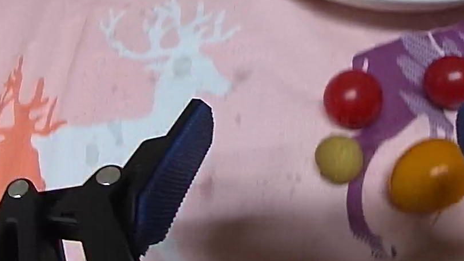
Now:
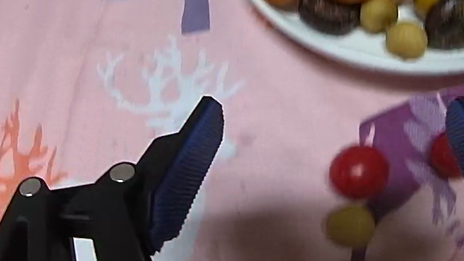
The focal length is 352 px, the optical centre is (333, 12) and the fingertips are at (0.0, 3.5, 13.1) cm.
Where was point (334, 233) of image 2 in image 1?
[329, 165]
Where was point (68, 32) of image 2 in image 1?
out of view
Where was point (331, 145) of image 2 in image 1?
[326, 76]
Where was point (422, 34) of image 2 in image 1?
out of view
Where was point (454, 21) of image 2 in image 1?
out of view
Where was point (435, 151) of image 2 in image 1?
[429, 79]
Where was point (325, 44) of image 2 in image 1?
out of view
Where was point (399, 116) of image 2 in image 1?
[392, 51]
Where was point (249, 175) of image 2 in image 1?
[245, 107]
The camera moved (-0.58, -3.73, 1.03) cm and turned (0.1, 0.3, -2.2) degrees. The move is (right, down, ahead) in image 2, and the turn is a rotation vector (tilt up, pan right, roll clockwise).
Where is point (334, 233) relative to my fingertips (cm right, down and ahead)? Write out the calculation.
In image 1: (329, 165)
Lens distortion: too large to triangulate
Depth by eye ~ 14.3 cm
Right of the camera ~ 0.0 cm
Down from the camera ~ 10.5 cm
From the fingertips = (right, down, depth) - fingertips = (0.0, 10.5, 14.3) - (0.0, 3.5, 13.1) = (0.0, 7.0, 1.2) cm
Between the fingers? no
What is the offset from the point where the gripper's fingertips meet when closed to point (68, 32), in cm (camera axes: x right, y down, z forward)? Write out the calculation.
In image 1: out of view, so can't triangulate
Depth by eye ~ 22.0 cm
Right of the camera ~ -21.0 cm
Down from the camera ~ 1.6 cm
From the fingertips = (right, down, depth) - fingertips = (-21.0, 1.6, 22.0) - (0.0, 3.5, 13.1) = (-21.0, -1.9, 8.9) cm
Between the fingers? no
